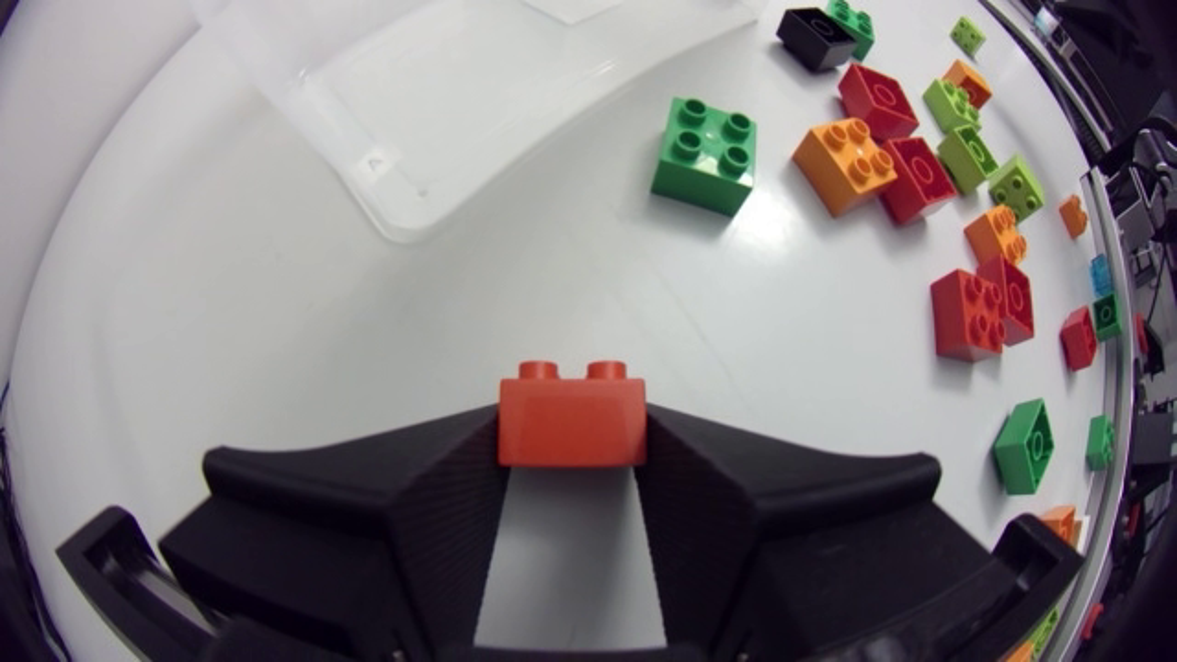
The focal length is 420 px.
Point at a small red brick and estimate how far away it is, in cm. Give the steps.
Pixel: (572, 414)
Edges: (499, 413), (646, 413)
Span in the image = 646 - 499 = 147 px
Actual span ≈ 3.1 cm
Distance from the camera = focal length * actual span / span in the image = 420 * 3.1 / 147 = 8.9 cm
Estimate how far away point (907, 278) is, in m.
0.13
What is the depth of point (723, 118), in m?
0.13
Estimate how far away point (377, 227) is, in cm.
13.4
